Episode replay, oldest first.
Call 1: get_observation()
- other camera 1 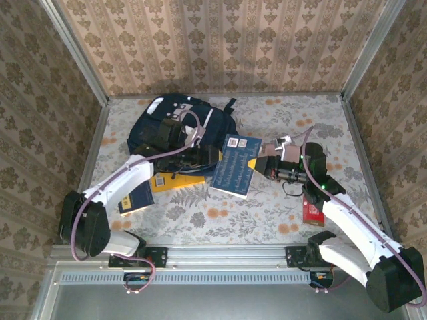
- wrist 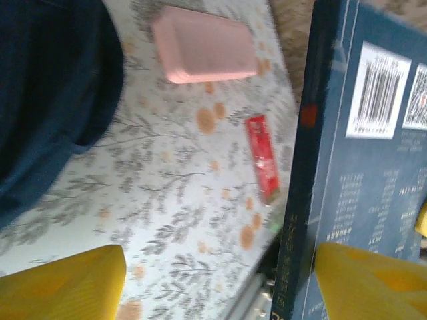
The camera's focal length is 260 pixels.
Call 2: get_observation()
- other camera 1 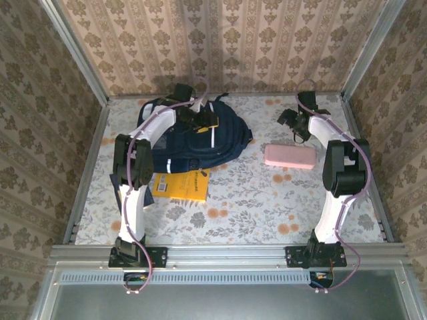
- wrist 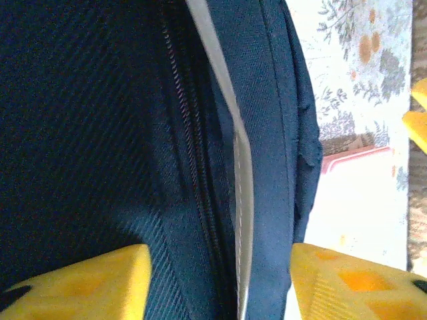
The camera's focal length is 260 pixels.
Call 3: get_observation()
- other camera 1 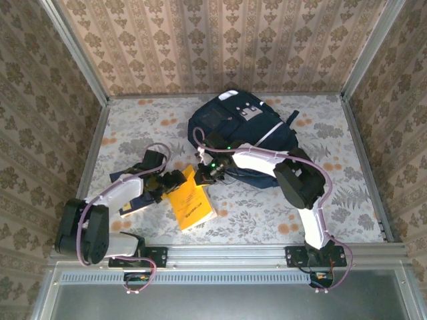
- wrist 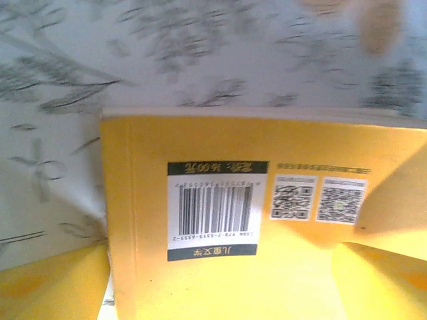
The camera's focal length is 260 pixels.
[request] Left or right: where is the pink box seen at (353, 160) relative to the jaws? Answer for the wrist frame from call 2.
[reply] My answer: right.
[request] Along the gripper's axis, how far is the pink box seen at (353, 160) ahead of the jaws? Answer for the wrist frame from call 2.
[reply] 0.282 m forward.
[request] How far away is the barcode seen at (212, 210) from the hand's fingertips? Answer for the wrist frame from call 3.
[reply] The gap is 0.017 m.
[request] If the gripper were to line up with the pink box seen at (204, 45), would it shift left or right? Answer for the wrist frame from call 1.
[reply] Left, as far as I can tell.
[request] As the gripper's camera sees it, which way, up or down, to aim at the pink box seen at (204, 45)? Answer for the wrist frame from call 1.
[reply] Up, as the camera sees it.
